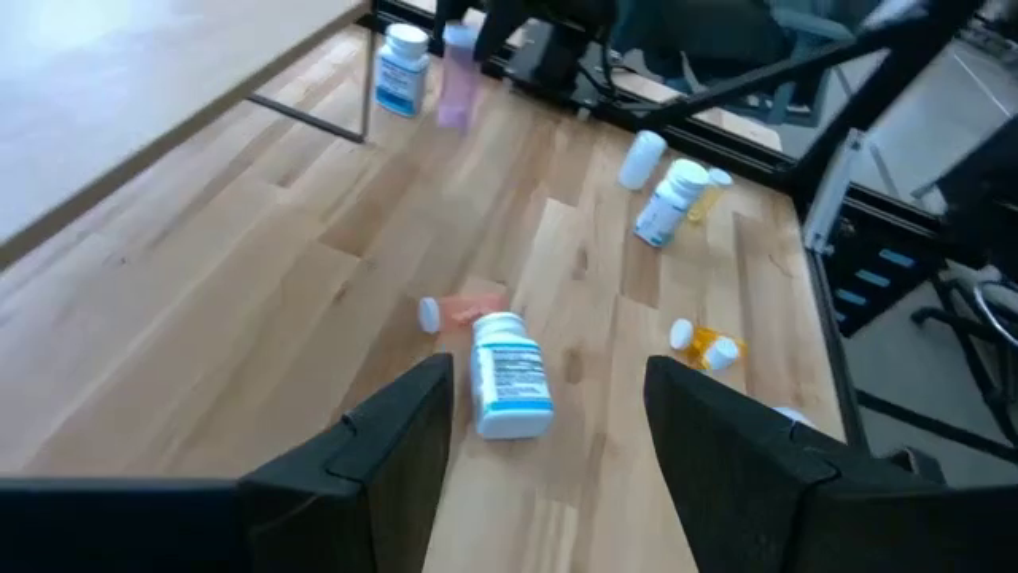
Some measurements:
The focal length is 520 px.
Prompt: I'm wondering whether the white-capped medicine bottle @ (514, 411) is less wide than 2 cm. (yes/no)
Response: No

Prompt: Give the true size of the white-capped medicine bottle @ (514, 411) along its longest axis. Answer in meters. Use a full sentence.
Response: The object referred to as the white-capped medicine bottle @ (514, 411) is roughly 0.090 m long.

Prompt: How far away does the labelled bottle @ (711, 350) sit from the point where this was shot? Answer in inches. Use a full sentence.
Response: Relative to the camera, the labelled bottle @ (711, 350) sits at a depth of 14.9 in.

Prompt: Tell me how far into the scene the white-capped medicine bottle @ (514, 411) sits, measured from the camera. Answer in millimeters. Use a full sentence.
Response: In camera coordinates, the white-capped medicine bottle @ (514, 411) has a depth of 335 mm.

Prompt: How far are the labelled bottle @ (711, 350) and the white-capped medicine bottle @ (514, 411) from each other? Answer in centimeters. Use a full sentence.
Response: The segment joining the labelled bottle @ (711, 350) and the white-capped medicine bottle @ (514, 411) has a length of 15.6 cm.

